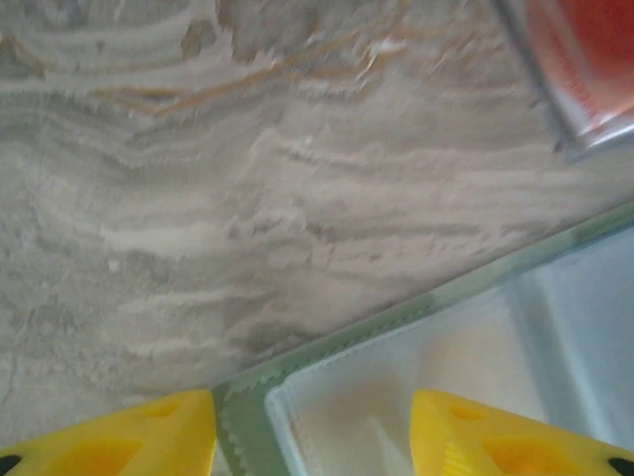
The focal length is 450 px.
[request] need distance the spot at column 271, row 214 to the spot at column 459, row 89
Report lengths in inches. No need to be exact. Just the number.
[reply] 2
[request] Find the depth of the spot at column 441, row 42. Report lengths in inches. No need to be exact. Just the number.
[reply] 5
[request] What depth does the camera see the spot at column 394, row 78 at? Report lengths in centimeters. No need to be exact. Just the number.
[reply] 11
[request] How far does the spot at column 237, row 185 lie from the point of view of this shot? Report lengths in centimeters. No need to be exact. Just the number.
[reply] 10
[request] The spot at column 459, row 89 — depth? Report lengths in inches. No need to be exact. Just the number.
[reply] 5
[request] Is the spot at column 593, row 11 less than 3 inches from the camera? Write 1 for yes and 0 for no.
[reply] 0
